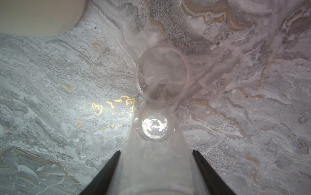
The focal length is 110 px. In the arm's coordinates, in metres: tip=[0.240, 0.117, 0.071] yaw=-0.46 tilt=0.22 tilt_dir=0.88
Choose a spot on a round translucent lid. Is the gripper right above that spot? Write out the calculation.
Round translucent lid: pixel (161, 74)
Going straight down, the gripper lands at: (154, 123)
Offset right in the image: about 0.009 m
Offset up in the image: about 0.063 m
Image right, in the arm's axes = (cos(yaw), sin(yaw)) = (cos(-0.46), sin(-0.46)) = (0.896, -0.444)
Image up, in the arm's axes = (-sin(yaw), cos(yaw)) = (0.444, 0.896)
Move = offset right * image right + offset up * image up = 0.009 * (0.896, -0.444) + 0.063 * (0.444, 0.896) = (0.036, 0.052) m
Target = tip + move = (0.240, 0.117) + (0.036, 0.052) = (0.276, 0.169) m
Distance to move = sqrt(0.036^2 + 0.052^2) = 0.063 m
Lined up (within 0.02 m)? 0.063 >= 0.02, so no
